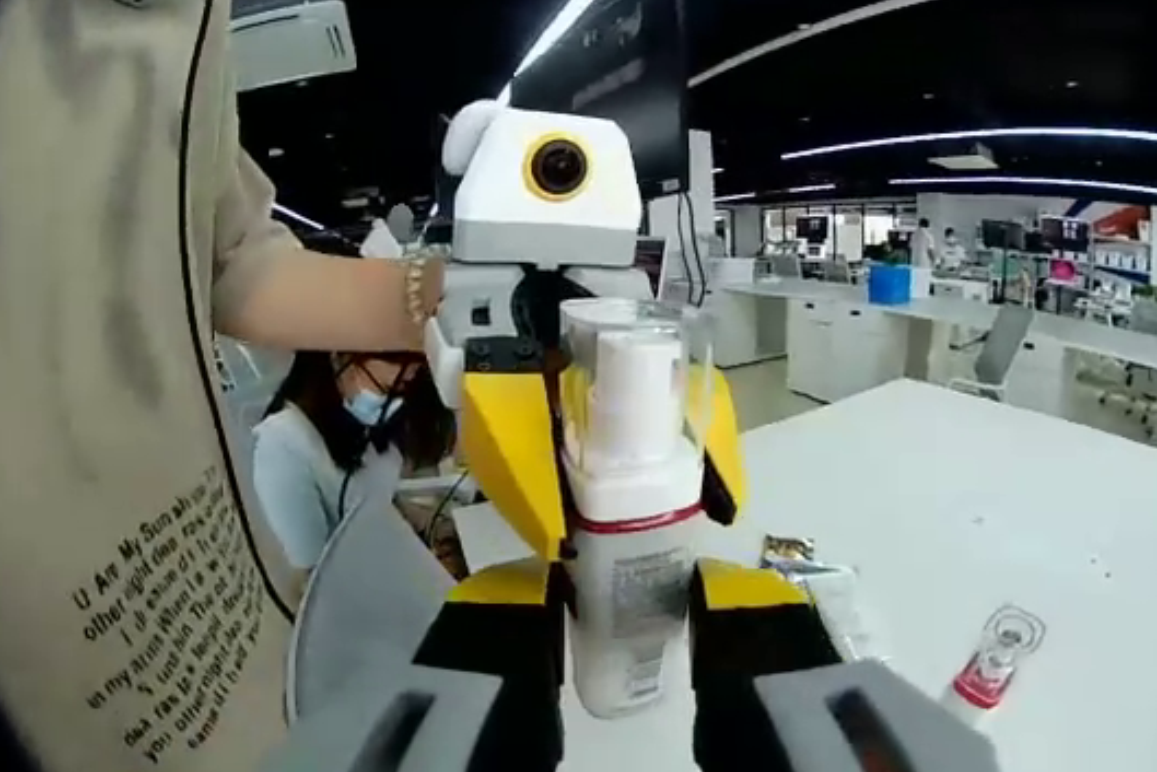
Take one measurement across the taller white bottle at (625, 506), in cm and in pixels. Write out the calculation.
Real size: about 2.5 cm
Endpoints: (576, 507), (699, 505)
Size in the image = sqrt((699 - 576)^2 + (507 - 505)^2) = 123 px
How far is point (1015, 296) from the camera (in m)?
3.835
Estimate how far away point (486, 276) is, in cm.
17.0
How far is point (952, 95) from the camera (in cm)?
294.8
